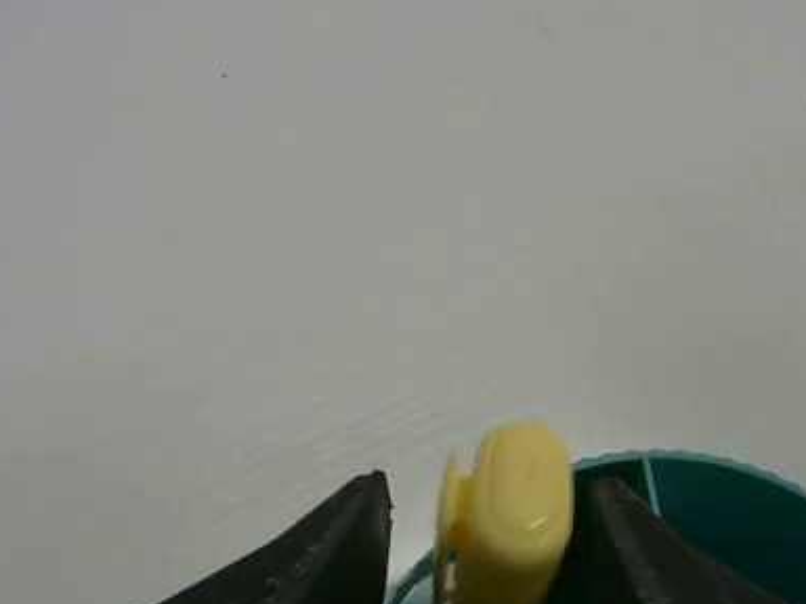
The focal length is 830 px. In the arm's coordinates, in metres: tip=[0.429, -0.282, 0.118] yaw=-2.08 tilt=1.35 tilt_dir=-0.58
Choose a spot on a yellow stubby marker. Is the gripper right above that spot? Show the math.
Yellow stubby marker: at (506, 516)
Going straight down, the gripper lands at: (484, 499)
Error right in the picture ≈ -0.003 m
Error up in the picture ≈ -0.011 m
Picture right, in the arm's axes = (cos(yaw), sin(yaw)) = (cos(-2.08), sin(-2.08)) = (-0.487, -0.873)
Picture up, in the arm's axes = (-sin(yaw), cos(yaw)) = (0.873, -0.487)
Move = error right × picture right + error up × picture up = -0.003 × (-0.487, -0.873) + (-0.011) × (0.873, -0.487) = (-0.008, 0.008) m
Target = tip + move = (0.429, -0.282) + (-0.008, 0.008) = (0.421, -0.274) m
Length of the move = √((-0.008)² + 0.008²) = 0.011 m
Lined up (within 0.02 m)? 0.011 < 0.02, so yes
